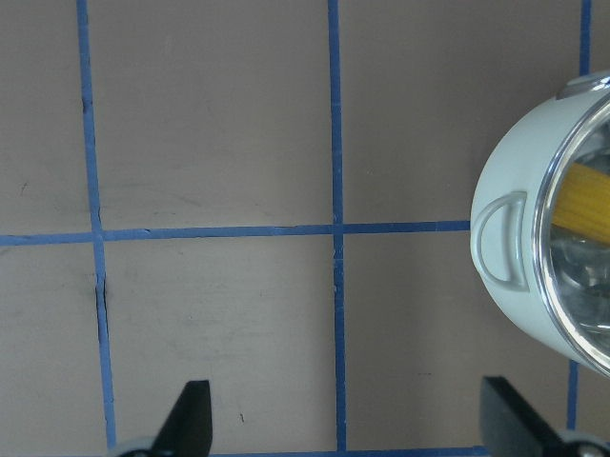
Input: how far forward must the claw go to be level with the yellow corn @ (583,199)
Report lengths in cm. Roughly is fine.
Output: 19
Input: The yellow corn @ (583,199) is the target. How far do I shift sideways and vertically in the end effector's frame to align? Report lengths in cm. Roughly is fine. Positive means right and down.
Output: (20, -6)
